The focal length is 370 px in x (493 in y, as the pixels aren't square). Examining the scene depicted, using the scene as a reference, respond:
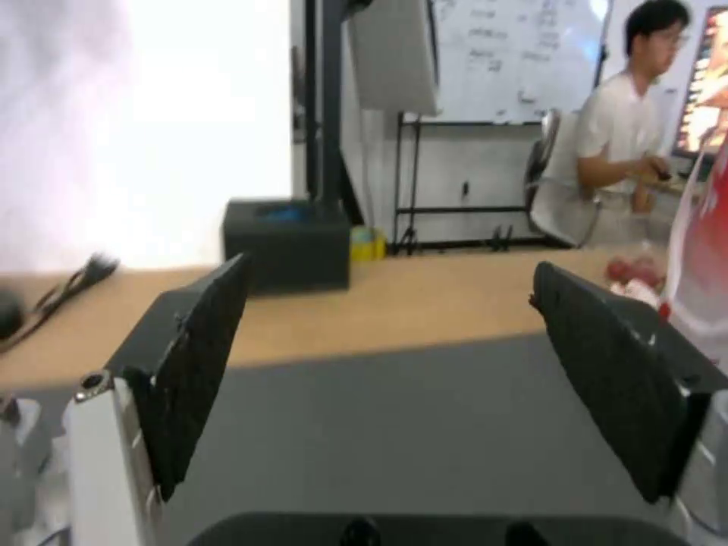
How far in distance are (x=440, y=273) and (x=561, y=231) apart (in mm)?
1752

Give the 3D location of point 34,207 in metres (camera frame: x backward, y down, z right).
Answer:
(-0.604, -0.084, -0.543)

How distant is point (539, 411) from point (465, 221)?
2953mm

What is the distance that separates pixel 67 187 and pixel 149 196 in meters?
0.125

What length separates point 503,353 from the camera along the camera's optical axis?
1.643 ft

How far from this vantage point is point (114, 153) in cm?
60.7

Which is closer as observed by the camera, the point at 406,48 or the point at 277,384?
the point at 277,384

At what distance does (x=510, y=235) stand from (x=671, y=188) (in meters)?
1.954

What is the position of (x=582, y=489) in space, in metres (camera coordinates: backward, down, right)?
(-0.335, 0.148, 0.203)

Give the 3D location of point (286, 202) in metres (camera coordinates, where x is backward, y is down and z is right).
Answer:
(-0.662, -0.098, -0.136)

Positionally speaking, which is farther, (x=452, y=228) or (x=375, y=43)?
(x=452, y=228)

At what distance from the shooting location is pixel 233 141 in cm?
63.9

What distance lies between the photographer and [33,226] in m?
0.611

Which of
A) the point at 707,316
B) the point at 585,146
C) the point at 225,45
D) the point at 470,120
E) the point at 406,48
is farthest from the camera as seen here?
the point at 470,120

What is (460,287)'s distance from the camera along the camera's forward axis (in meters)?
0.658

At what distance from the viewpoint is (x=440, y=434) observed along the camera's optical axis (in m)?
0.383

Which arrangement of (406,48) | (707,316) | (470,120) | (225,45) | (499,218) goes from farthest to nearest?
(499,218), (470,120), (406,48), (225,45), (707,316)

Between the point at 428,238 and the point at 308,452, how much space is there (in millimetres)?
2956

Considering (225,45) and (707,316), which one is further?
(225,45)

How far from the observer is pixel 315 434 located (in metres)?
0.373

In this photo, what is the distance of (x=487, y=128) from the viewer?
3.076 m

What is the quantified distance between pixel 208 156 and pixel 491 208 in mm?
2805

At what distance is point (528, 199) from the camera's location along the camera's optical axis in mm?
2326
